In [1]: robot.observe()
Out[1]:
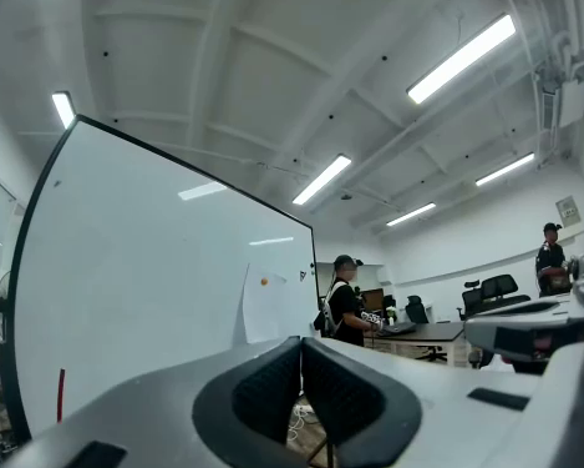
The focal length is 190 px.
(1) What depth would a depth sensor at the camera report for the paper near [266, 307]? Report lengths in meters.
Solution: The estimated depth of the paper near [266, 307] from the camera is 0.74 m.
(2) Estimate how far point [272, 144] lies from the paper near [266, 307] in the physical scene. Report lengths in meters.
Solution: The distance separating the paper near [266, 307] and point [272, 144] is roughly 3.13 m.
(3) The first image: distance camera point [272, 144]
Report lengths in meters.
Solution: The z-distance from the camera to point [272, 144] is 3.20 m.
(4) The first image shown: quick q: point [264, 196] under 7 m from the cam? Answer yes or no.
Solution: Yes
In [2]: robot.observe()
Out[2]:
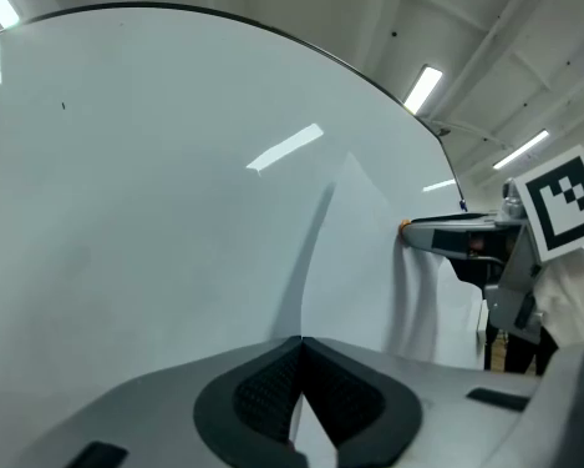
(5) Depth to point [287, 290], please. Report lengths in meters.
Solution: The range from the camera to point [287, 290] is 0.13 m.
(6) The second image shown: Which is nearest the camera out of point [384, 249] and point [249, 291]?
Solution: The nearer to the camera, of point [384, 249] and point [249, 291], is point [249, 291].
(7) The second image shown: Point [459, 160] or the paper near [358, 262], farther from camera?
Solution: Depth comparison of point [459, 160] and the paper near [358, 262]: the farther is point [459, 160].
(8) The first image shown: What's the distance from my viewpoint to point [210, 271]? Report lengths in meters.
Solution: Measured from the camera, point [210, 271] is 0.59 m away.
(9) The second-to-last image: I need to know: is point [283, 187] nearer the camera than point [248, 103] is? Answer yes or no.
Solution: No
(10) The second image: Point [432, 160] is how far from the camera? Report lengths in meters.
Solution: The photo places point [432, 160] at a depth of 0.38 m.
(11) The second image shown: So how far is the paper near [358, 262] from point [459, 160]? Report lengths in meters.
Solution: In the real scene, the paper near [358, 262] and point [459, 160] are separated by 5.51 m, point to point.
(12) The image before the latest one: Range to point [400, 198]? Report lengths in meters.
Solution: The z-distance from the camera to point [400, 198] is 4.51 m.
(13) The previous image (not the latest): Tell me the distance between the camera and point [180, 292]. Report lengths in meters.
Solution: The range from the camera to point [180, 292] is 0.49 m.
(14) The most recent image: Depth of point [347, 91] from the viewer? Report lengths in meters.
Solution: Point [347, 91] is at a depth of 0.27 m.
